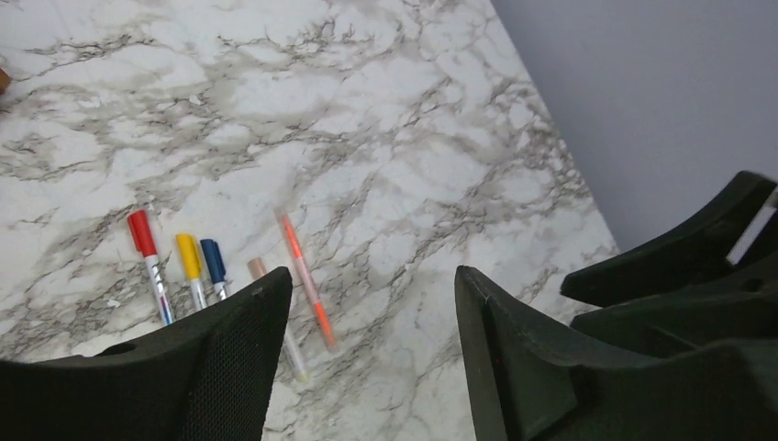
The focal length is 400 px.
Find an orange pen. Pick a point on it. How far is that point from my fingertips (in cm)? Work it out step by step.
Where the fingertips would meet: at (373, 275), depth: about 14.9 cm
Orange pen: at (301, 264), depth: about 39.7 cm
Ahead = object depth - fingertip depth = 39.7 - 14.9 = 24.8 cm
Right of the fingertips: about -8.4 cm
Down from the fingertips: about 2.0 cm
Total distance = sqrt(ahead^2 + right^2 + down^2) = sqrt(24.8^2 + (-8.4)^2 + 2.0^2) = 26.3 cm
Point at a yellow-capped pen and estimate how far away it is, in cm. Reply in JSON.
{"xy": [187, 243], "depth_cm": 34.9}
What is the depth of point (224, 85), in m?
0.414
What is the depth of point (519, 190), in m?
0.575
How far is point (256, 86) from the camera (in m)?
0.431
